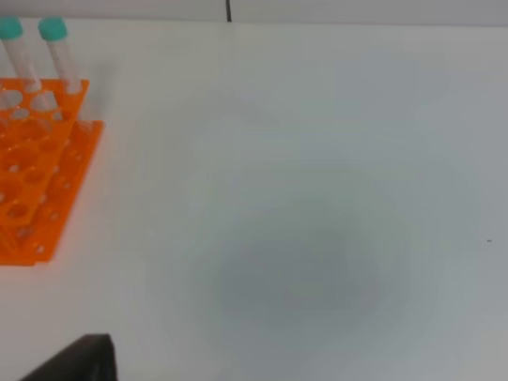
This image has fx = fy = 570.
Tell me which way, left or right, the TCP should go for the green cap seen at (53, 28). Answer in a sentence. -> Measured against the claw, the green cap seen at (53, 28) lies left.
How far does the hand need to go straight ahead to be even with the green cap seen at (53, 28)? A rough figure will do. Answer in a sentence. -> In the pointing direction, the distance still to close between the jaws and the green cap seen at (53, 28) is 15 inches.
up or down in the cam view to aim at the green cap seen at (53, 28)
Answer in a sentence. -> In the wrist camera image, pointing straight at the green cap seen at (53, 28) requires the gripper to move up.
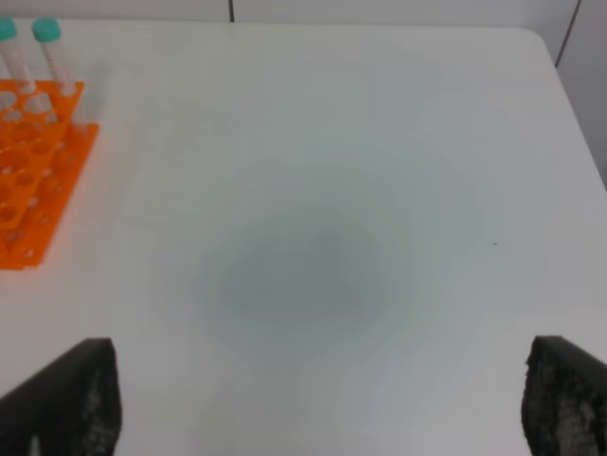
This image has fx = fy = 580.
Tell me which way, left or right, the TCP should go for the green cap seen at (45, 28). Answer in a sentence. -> Measured against the claw, the green cap seen at (45, 28) lies left.
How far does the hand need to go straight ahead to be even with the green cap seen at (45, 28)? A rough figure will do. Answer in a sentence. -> In the pointing direction, the distance still to close between the jaws and the green cap seen at (45, 28) is 15 inches.
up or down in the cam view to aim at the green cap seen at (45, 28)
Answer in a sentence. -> In the wrist camera image, pointing straight at the green cap seen at (45, 28) requires the gripper to move up.
